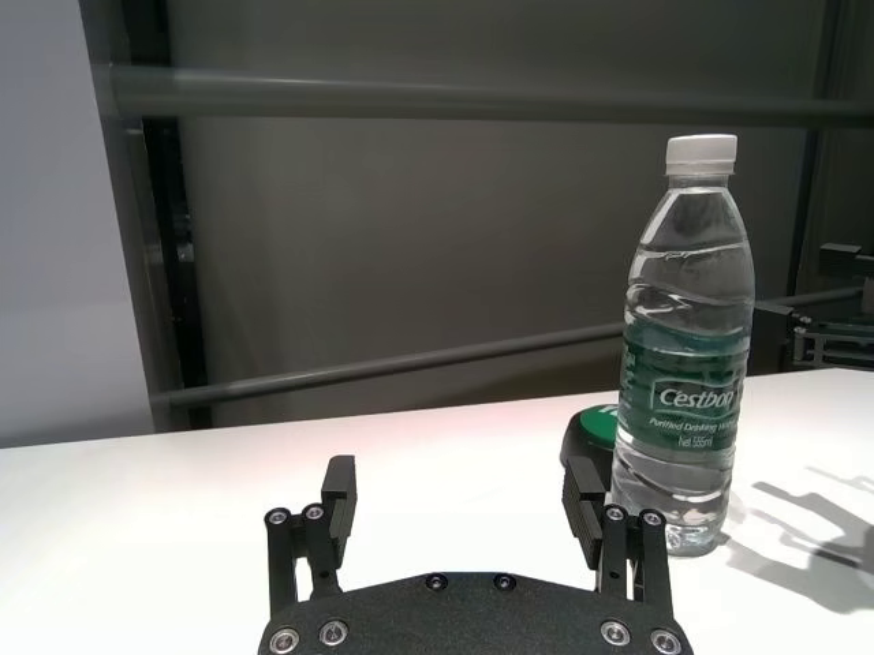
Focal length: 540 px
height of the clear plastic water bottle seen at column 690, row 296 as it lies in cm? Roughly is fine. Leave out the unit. 22
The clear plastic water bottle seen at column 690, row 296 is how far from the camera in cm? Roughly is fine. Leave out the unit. 26
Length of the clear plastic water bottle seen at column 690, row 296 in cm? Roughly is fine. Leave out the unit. 22
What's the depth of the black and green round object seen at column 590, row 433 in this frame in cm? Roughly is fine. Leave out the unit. 37
